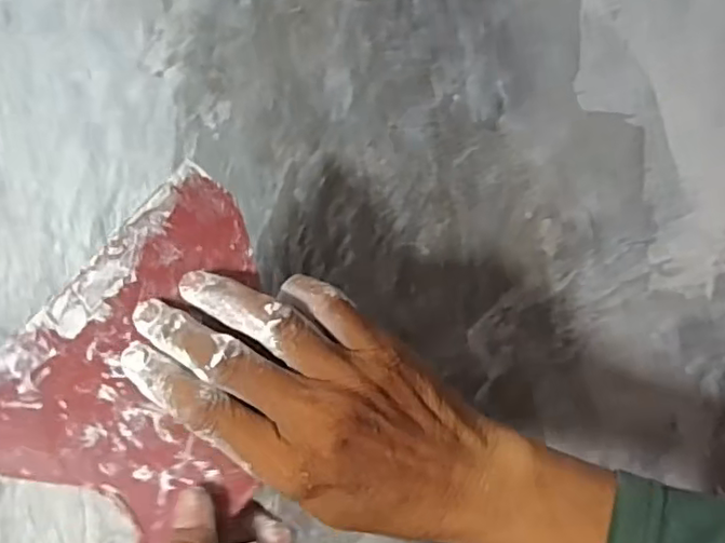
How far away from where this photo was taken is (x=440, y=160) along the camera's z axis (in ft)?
1.557

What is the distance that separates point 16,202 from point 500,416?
39.8 cm

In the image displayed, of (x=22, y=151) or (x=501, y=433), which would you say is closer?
(x=501, y=433)

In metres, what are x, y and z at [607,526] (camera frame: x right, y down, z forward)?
(0.105, 0.109, 0.284)

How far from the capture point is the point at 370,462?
0.275 meters

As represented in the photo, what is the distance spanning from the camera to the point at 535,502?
289 mm

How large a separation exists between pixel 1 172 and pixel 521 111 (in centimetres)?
37.2

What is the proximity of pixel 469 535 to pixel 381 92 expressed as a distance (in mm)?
298

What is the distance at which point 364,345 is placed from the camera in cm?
28.8

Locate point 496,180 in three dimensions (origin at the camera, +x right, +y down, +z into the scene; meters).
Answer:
(0.097, -0.065, 0.481)

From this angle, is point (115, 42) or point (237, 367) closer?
point (237, 367)

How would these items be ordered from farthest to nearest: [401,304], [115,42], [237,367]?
[401,304], [115,42], [237,367]

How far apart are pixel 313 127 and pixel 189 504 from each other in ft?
0.920

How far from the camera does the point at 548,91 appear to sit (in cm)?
46.8

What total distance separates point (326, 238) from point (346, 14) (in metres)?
0.154

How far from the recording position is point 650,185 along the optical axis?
19.18 inches

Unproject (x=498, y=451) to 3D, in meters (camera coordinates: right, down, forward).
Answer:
(0.061, 0.081, 0.296)

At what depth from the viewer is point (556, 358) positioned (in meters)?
0.516

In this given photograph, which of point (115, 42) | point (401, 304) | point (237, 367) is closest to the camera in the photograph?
point (237, 367)

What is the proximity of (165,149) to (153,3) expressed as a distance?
9.6 cm

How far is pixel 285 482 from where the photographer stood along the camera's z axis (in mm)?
265

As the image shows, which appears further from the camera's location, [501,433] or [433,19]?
[433,19]

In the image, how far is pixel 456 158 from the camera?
475mm
